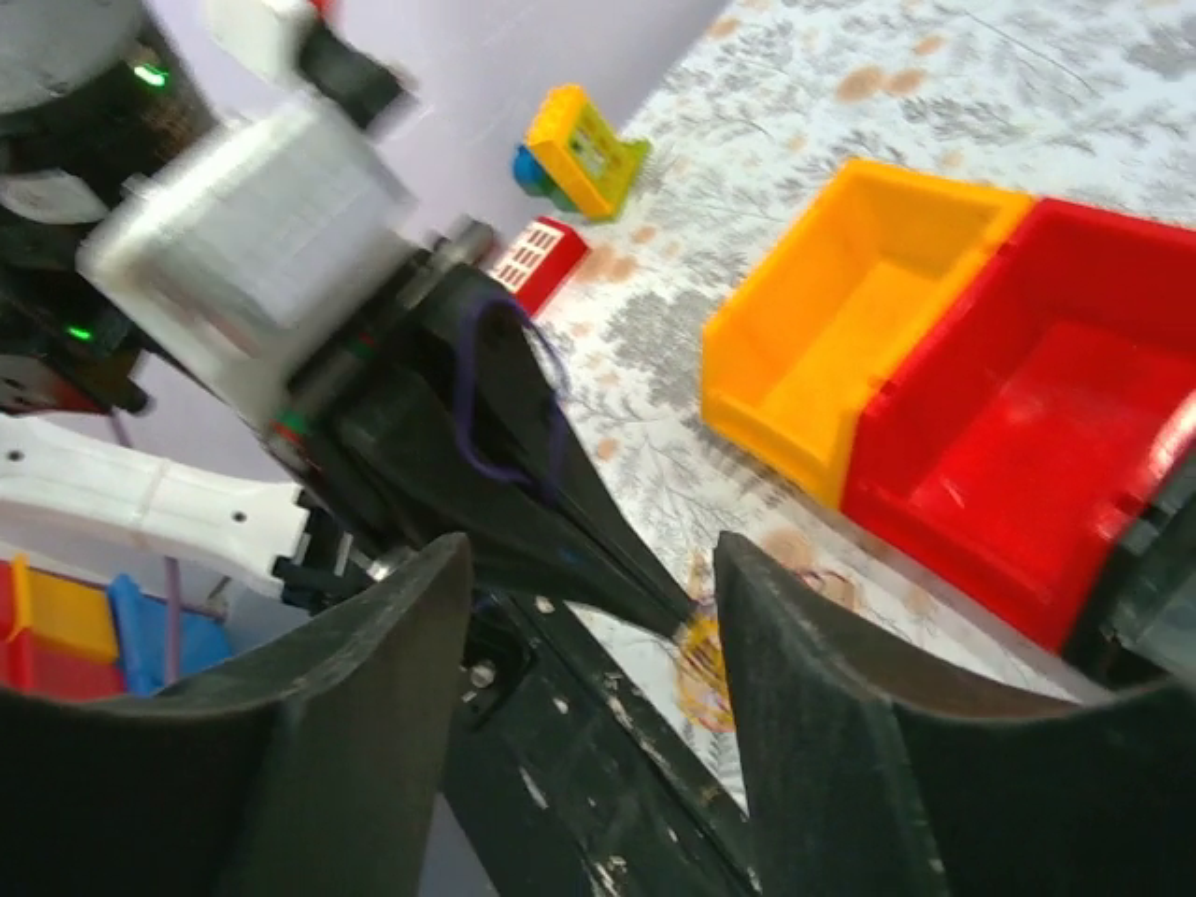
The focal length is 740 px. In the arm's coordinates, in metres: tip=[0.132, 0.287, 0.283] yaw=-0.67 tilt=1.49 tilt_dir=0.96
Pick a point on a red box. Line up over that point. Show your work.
Red box: at (1023, 434)
Going straight down, the gripper lands at: (931, 778)
Offset right in the picture ≈ 0.086 m
Offset up in the picture ≈ 0.160 m
Picture right, in the arm's axes = (cos(yaw), sin(yaw)) = (cos(-0.67), sin(-0.67)) = (0.784, -0.621)
Picture up, in the arm's axes = (-sin(yaw), cos(yaw)) = (0.621, 0.784)
Move = offset right × picture right + offset up × picture up = 0.086 × (0.784, -0.621) + 0.160 × (0.621, 0.784) = (0.167, 0.072) m
Target = tip + move = (0.132, 0.287) + (0.167, 0.072) = (0.299, 0.359) m
Distance to move = √(0.167² + 0.072²) = 0.182 m
Lined up to begin with (within 0.02 m)? 0.182 ≥ 0.02, so no
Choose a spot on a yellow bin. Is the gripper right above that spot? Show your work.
Yellow bin: at (890, 243)
Going straight down, the gripper lands at: (931, 778)
Offset right in the picture ≈ 0.056 m, ignoring height (the point only appears left of the landing spot because of the viewpoint)
Offset up in the picture ≈ 0.309 m
Picture right, in the arm's axes = (cos(yaw), sin(yaw)) = (cos(-0.67), sin(-0.67)) = (0.784, -0.621)
Picture up, in the arm's axes = (-sin(yaw), cos(yaw)) = (0.621, 0.784)
Move = offset right × picture right + offset up × picture up = 0.056 × (0.784, -0.621) + 0.309 × (0.621, 0.784) = (0.236, 0.207) m
Target = tip + move = (0.132, 0.287) + (0.236, 0.207) = (0.368, 0.494) m
Distance to move = √(0.236² + 0.207²) = 0.314 m
Lined up (within 0.02 m)? 0.314 ≥ 0.02, so no
